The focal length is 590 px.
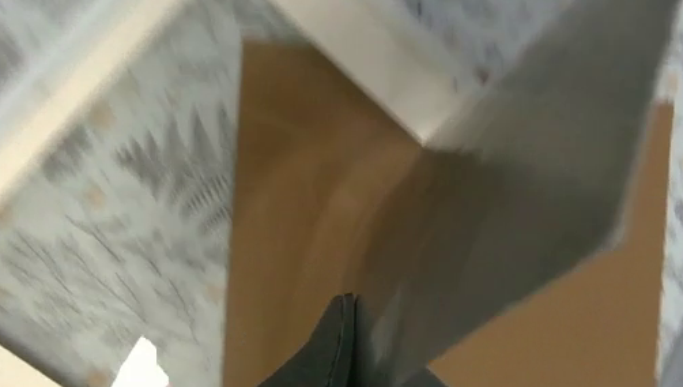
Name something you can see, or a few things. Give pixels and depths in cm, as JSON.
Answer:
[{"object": "brown backing board", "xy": [306, 188], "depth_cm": 46.5}]

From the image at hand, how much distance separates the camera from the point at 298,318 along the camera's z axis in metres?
0.458

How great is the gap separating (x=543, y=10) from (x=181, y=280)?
15.22 inches

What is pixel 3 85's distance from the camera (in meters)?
0.416

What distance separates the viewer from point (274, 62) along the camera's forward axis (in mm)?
463

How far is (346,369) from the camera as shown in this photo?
9.3 centimetres

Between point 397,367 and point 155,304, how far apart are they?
1.230 feet

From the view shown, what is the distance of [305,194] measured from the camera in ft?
1.524

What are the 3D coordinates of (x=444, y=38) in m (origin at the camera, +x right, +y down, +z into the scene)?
(0.087, -0.129, 0.504)

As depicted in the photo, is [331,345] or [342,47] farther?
[342,47]

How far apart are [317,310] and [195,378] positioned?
106 millimetres

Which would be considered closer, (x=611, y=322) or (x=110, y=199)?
(x=110, y=199)

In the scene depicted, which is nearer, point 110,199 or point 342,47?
point 110,199

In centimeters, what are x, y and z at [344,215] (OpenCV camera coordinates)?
(0.3, 1.8, 47.1)

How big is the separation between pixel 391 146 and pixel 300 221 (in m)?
0.097

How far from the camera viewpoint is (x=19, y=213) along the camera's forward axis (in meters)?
0.414

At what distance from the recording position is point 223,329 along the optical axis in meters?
0.445

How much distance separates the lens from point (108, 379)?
1.387 feet
